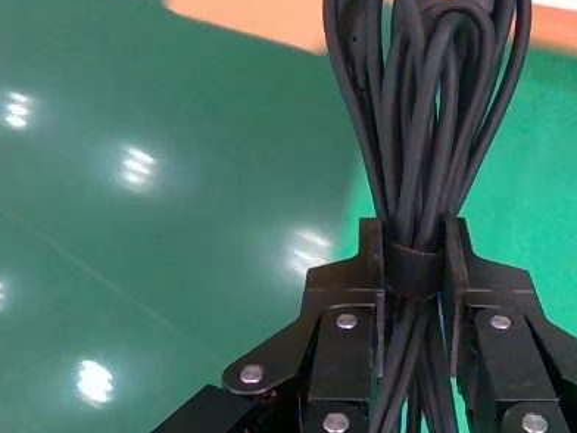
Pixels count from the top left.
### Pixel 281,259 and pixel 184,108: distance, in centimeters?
Best guess: 15.2 cm.

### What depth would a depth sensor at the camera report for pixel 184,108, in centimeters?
It's about 52.6 cm away.

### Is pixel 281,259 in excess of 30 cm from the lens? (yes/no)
yes

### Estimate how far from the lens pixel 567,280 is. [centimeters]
Maybe 33.6 cm.

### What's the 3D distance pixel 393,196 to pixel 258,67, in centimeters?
I get 34.0 cm.

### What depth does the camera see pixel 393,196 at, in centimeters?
Close to 15.4 cm.

